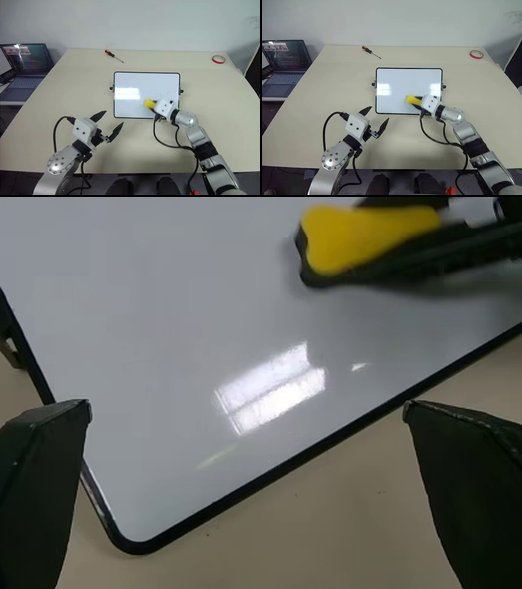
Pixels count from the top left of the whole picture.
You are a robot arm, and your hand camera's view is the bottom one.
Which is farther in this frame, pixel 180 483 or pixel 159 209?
pixel 159 209

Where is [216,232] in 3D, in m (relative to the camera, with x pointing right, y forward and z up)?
(-0.023, 0.238, 0.080)

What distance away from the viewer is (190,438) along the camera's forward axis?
8.13 inches

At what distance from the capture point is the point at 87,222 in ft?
0.732

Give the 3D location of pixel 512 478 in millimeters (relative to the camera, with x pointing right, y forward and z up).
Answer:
(37, 75, -13)

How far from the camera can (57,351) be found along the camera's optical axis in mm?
204

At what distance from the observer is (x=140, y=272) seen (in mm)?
222

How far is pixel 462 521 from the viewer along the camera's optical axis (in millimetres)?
87

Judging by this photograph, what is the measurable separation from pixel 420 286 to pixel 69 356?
17.8cm

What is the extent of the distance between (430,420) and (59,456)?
0.238 feet

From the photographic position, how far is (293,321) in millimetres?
233

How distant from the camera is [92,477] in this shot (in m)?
0.193

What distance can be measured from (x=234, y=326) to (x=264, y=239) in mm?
52

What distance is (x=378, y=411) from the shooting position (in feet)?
0.753

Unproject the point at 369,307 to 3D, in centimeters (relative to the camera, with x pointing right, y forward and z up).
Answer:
(5.4, 24.5, 4.3)

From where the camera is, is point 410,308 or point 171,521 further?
point 410,308

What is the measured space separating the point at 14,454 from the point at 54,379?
5.67 inches

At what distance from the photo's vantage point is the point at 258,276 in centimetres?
23.6

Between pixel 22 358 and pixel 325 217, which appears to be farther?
pixel 325 217

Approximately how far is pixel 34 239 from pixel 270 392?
133 mm

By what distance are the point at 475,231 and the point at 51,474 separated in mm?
202
